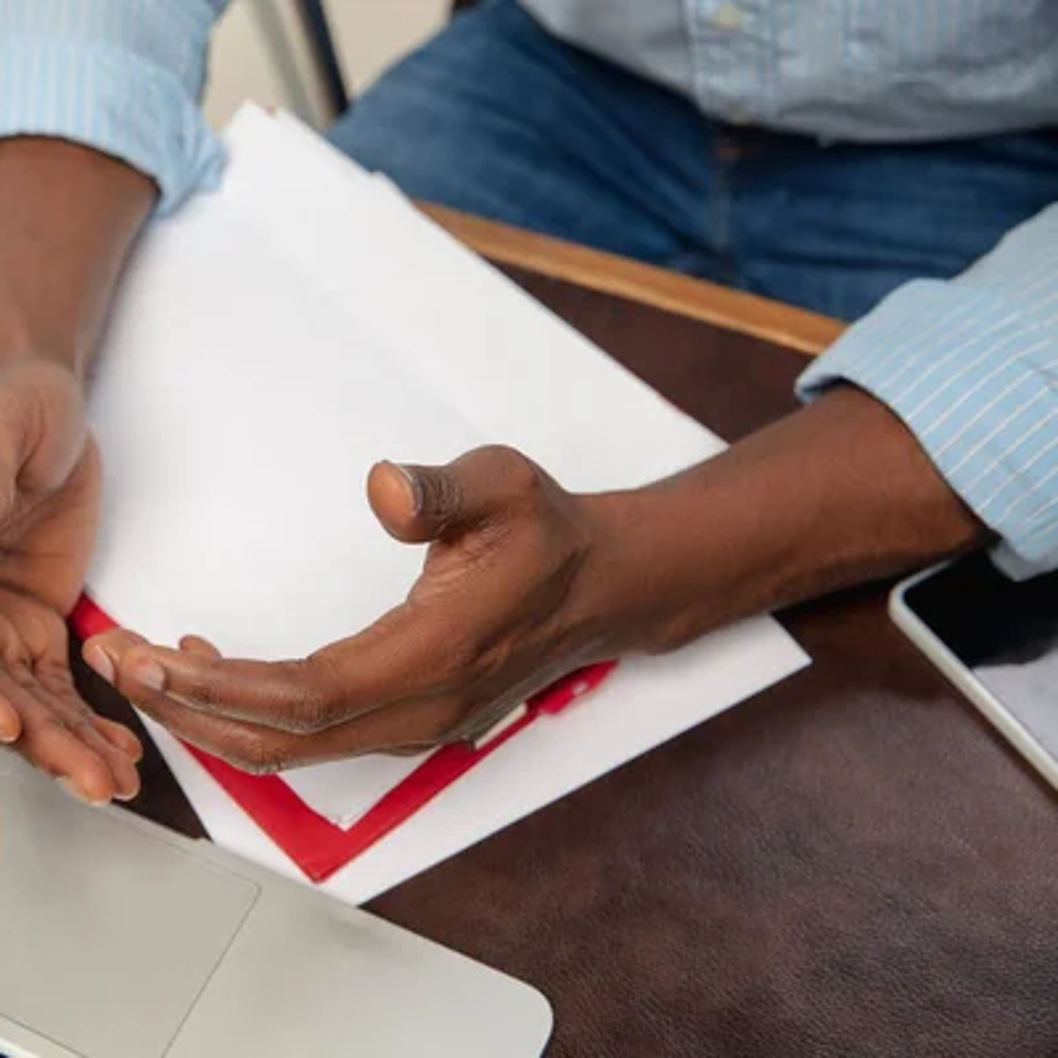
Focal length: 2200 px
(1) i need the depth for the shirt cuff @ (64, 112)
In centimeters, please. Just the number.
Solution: 94.1
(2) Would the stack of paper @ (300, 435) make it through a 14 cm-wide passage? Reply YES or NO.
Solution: NO.
